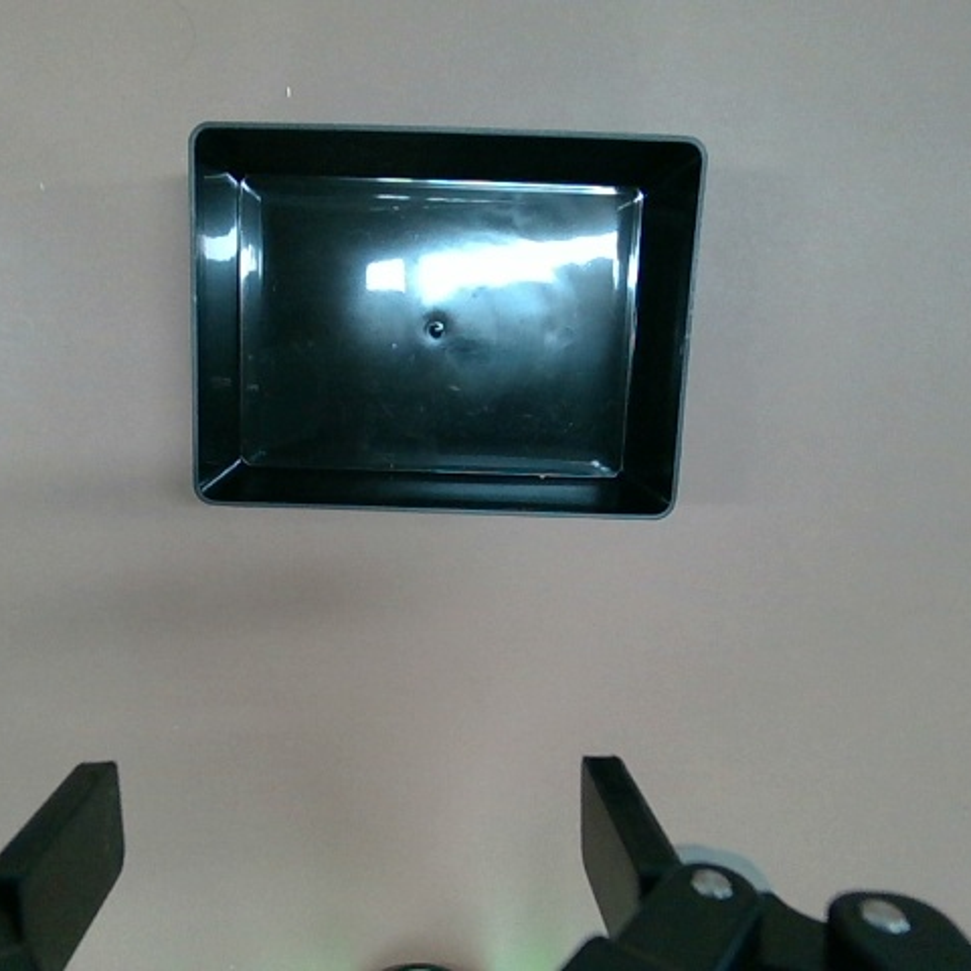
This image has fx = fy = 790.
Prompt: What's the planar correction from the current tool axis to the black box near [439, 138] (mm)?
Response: right: 37 mm, up: 239 mm

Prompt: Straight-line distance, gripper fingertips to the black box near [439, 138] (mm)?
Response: 426 mm

